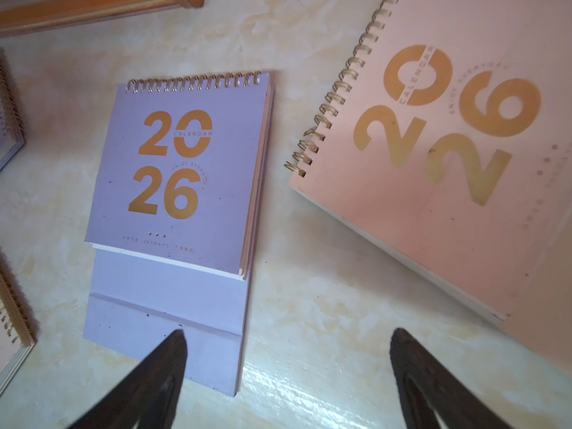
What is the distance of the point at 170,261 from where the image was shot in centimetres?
19.4

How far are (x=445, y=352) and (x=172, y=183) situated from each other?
219 millimetres

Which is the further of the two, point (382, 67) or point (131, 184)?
point (131, 184)

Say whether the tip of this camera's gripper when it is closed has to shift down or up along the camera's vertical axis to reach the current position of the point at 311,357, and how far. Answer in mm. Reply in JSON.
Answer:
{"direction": "down", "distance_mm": 40}

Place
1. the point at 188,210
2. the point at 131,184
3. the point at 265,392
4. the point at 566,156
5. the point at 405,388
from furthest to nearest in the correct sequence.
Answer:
the point at 131,184, the point at 188,210, the point at 265,392, the point at 566,156, the point at 405,388

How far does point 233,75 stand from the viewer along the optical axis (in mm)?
202

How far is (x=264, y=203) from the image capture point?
181mm

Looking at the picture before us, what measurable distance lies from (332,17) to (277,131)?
9.3 cm

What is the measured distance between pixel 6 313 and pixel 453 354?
0.382 m

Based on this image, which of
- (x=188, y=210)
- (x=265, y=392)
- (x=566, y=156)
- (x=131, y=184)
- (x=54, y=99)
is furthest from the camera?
(x=54, y=99)

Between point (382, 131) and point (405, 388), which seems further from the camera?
point (382, 131)

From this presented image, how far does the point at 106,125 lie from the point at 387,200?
10.69 inches

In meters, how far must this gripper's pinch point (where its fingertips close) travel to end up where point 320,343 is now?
0.074

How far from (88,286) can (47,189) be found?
0.388 feet

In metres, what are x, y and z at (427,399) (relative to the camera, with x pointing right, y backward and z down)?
(0.045, -0.078, 0.055)

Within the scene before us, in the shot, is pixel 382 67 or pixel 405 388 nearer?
pixel 405 388

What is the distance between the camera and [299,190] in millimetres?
167

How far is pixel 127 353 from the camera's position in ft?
0.659

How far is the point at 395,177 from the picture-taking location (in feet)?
0.480

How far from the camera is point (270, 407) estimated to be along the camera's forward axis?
0.163 meters

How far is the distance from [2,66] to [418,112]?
0.498m

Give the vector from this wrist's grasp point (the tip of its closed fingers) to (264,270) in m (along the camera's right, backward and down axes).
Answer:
(-0.016, -0.080, -0.011)

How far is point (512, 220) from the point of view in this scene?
0.129 metres

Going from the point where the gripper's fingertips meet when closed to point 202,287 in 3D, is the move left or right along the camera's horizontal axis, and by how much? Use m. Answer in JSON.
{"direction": "left", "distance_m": 0.065}

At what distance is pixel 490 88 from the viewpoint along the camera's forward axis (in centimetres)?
13.2

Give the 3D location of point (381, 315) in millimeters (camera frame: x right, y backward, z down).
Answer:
(60, -153, 59)

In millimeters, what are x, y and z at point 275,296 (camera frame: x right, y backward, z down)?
(-8, -172, 54)
